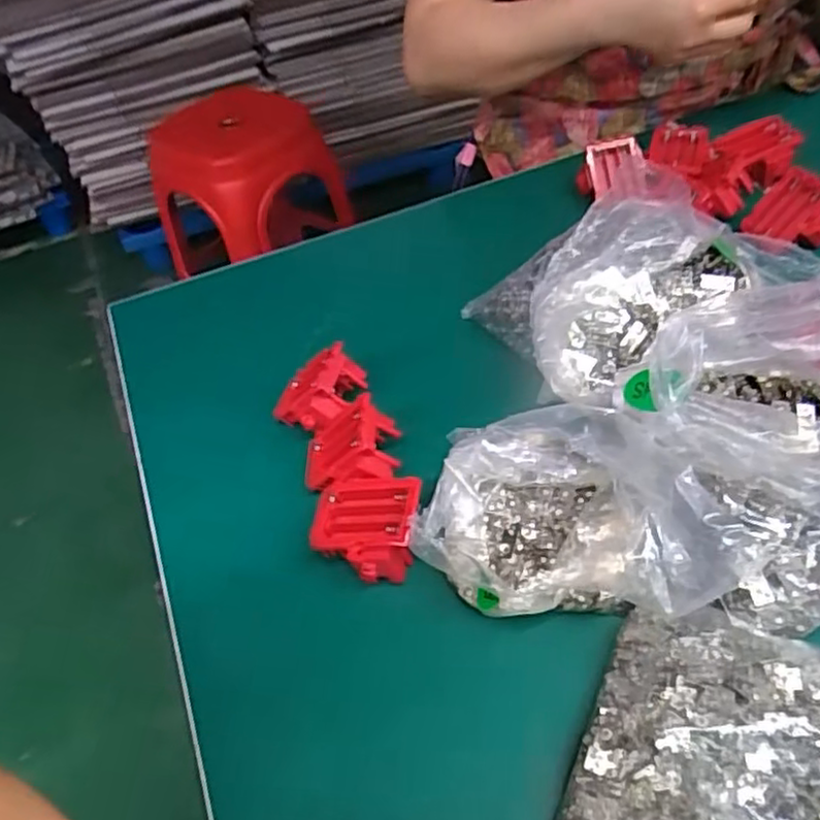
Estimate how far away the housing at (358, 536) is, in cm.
44.3
